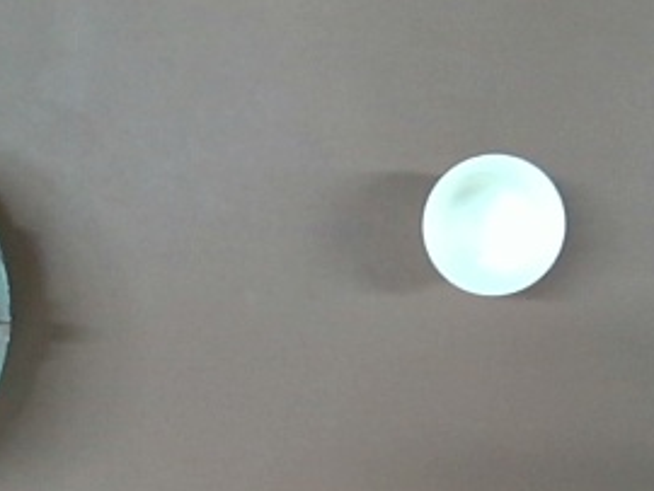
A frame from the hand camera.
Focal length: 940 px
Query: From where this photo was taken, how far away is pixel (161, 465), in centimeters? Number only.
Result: 61.7
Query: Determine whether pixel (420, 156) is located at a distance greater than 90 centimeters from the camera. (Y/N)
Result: N
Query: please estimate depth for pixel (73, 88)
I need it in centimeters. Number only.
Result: 61.4
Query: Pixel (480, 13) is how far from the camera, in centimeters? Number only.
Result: 59.9
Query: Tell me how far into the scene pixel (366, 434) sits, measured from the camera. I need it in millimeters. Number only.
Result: 609
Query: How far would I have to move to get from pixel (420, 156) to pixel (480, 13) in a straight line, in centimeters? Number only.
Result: 9.4
